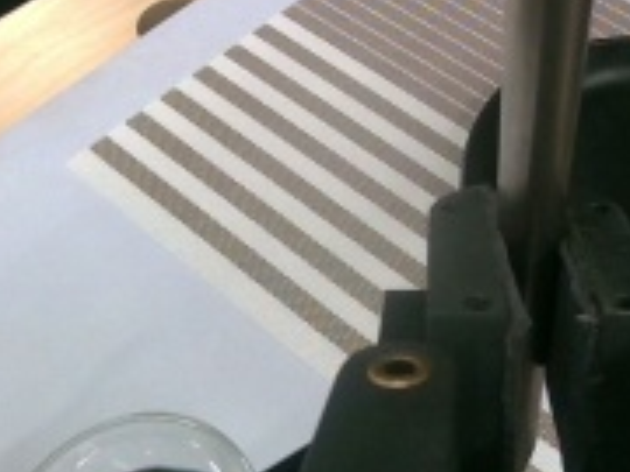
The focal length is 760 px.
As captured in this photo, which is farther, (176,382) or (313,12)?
(313,12)

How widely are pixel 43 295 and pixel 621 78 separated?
30.7 centimetres

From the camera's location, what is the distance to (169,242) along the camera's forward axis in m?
0.376

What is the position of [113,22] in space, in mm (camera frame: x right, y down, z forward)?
(-121, -132, 489)

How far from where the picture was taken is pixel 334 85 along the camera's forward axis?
0.422 metres

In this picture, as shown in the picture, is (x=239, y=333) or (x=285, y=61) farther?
(x=285, y=61)

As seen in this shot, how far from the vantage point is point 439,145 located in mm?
394

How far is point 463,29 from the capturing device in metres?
0.439

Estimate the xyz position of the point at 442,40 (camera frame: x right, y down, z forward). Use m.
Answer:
(0.075, -0.115, 0.435)

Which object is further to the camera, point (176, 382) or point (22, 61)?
point (22, 61)

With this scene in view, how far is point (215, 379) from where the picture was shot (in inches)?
13.26

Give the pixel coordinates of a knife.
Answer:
(551, 12)

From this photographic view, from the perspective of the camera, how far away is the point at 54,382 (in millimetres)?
344

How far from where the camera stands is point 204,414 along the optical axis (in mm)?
329

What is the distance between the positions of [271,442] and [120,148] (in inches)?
6.92

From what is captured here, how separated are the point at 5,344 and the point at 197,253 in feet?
0.288

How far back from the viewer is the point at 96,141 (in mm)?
412

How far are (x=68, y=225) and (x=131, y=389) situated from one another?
0.093m
